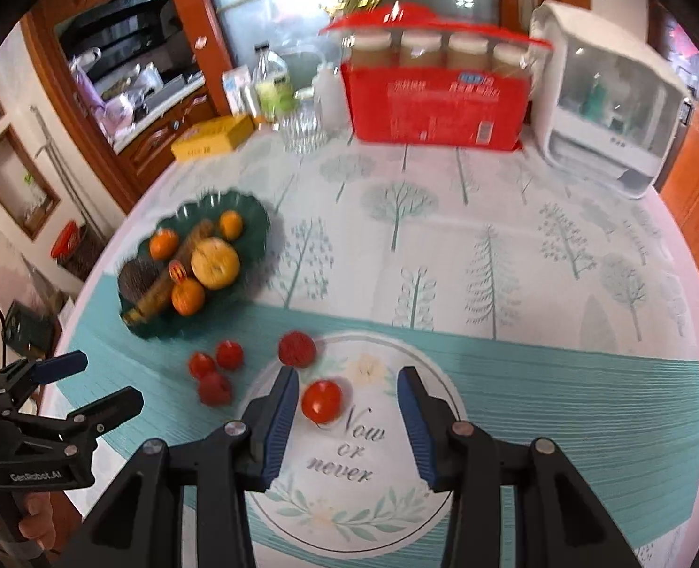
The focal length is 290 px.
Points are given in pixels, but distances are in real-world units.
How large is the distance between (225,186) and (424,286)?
1.215 ft

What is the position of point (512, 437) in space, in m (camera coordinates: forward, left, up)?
(0.187, -0.138, -0.127)

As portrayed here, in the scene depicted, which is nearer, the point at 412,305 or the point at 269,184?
the point at 412,305

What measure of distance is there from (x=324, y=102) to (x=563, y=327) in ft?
1.70

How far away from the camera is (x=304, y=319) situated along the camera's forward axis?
27.7cm

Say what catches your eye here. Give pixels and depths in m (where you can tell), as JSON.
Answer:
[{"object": "darker red fruit", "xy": [296, 348], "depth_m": 0.234}, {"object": "red box", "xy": [436, 107], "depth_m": 0.354}, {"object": "white appliance", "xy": [614, 102]}, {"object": "tablecloth", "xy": [581, 412], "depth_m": 0.181}, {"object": "drinking glass", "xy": [304, 128]}, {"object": "yellow tin", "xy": [212, 137], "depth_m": 0.485}]

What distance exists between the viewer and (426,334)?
0.25 m

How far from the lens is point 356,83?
1.118ft

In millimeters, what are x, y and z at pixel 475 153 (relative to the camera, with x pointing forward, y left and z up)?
(402, -204, 214)

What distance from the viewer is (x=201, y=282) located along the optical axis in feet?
0.94

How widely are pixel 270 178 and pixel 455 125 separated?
304 millimetres

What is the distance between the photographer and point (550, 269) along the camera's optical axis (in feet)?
0.88

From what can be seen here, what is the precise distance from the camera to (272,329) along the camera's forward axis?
275 mm

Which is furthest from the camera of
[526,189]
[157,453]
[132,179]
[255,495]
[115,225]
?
[115,225]

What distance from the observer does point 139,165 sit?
1048 millimetres

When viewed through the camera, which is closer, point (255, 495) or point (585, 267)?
point (255, 495)

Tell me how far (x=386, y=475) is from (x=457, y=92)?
1.515 feet

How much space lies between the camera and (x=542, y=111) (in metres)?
0.33
